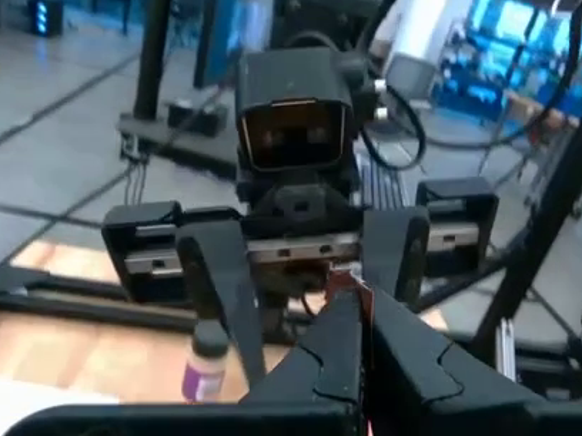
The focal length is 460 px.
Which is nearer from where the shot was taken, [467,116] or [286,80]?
[286,80]

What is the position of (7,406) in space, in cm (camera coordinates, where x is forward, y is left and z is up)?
(41.2, 24.9, -16.6)

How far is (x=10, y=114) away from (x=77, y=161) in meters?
0.89

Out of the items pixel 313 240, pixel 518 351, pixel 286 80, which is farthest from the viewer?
pixel 518 351

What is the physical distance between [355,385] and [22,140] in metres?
3.67

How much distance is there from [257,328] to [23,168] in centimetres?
311.2

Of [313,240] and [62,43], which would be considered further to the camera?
[62,43]

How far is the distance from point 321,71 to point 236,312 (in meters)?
0.10

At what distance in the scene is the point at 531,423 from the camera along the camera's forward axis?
0.04 m

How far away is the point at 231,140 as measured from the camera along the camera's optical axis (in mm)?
1055

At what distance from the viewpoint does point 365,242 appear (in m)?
0.20

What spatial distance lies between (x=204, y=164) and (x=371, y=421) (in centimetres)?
93.9

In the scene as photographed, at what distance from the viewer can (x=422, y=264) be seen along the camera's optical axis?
0.677 feet

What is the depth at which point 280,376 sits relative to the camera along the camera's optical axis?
0.07 m

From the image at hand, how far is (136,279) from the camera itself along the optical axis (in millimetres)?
226

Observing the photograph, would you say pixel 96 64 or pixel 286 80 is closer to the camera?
pixel 286 80

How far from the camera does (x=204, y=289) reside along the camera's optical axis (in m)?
0.21

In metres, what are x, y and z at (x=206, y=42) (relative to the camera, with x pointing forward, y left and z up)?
(0.882, 0.159, 0.333)

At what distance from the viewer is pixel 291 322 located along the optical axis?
71.4cm

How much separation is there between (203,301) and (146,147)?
2.854 feet

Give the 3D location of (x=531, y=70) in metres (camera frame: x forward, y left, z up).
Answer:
(4.764, -2.545, 1.561)

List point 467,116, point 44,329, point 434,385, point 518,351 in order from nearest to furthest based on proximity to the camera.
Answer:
point 434,385 → point 44,329 → point 518,351 → point 467,116

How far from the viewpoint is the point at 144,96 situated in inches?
40.45
